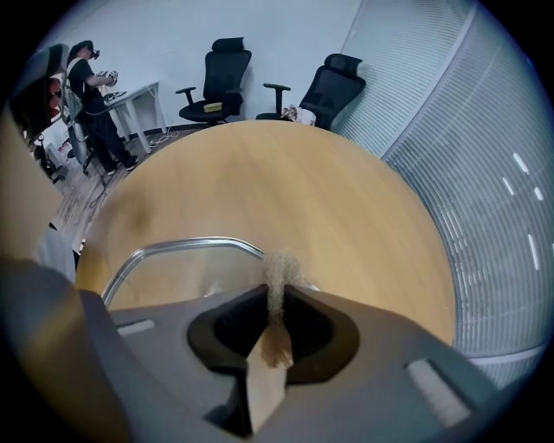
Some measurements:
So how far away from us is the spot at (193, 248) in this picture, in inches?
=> 5.4 inches or so.
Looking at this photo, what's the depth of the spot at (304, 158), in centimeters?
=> 26.8 centimeters, roughly.
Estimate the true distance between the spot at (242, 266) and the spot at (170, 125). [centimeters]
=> 230.7 centimeters or so.
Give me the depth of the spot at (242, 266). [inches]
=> Estimated at 5.6 inches.
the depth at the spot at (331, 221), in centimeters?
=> Around 20.2 centimeters.
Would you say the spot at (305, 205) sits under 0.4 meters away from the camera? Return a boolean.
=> True
